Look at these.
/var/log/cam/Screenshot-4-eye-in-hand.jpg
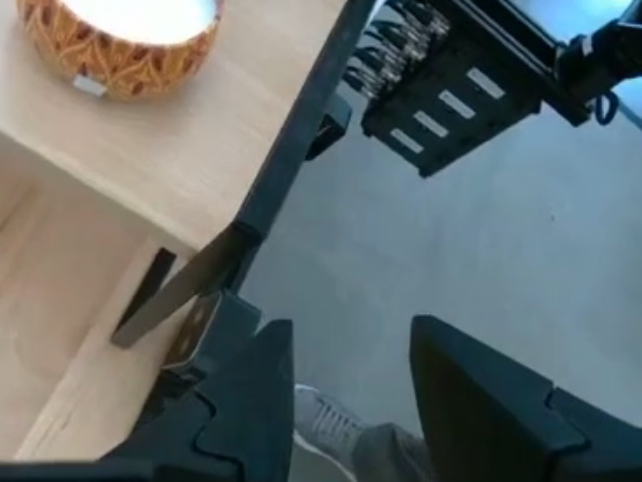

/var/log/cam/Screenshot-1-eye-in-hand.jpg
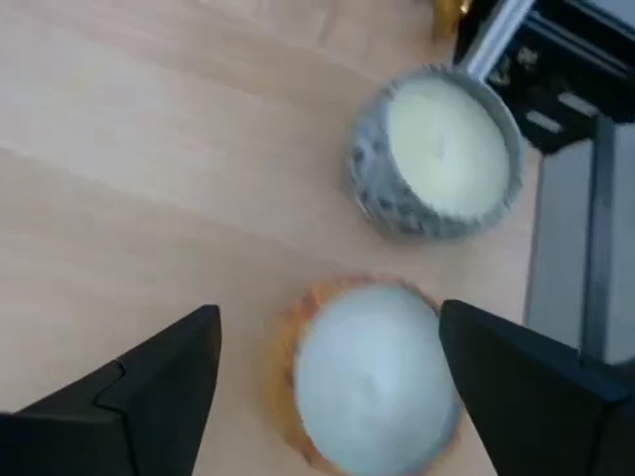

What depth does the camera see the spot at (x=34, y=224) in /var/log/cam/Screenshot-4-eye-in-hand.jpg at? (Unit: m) 0.31
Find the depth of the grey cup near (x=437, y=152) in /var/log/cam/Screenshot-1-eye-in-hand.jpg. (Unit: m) 0.16
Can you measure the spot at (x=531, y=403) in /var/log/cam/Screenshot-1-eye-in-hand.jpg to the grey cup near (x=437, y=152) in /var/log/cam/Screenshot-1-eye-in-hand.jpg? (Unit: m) 0.10
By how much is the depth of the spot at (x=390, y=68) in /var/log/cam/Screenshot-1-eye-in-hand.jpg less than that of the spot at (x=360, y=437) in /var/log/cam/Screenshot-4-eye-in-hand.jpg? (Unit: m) 0.86
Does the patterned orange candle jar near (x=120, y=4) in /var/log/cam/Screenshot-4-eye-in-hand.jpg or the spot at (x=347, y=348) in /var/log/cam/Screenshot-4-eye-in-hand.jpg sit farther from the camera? spot at (x=347, y=348) in /var/log/cam/Screenshot-4-eye-in-hand.jpg
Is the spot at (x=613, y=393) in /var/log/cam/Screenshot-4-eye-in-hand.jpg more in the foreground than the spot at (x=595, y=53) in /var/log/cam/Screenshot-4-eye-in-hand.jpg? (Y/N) N
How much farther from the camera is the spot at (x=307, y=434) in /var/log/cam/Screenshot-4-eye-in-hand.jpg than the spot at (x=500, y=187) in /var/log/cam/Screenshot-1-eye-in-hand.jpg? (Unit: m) 1.06
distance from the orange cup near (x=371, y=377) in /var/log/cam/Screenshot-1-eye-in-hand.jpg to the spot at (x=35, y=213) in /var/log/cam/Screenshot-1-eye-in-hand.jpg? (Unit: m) 0.12
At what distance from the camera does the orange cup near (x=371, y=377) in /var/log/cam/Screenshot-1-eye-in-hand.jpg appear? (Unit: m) 0.13
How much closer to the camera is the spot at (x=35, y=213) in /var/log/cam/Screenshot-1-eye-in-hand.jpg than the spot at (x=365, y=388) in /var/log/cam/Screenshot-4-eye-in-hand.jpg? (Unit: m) 1.27
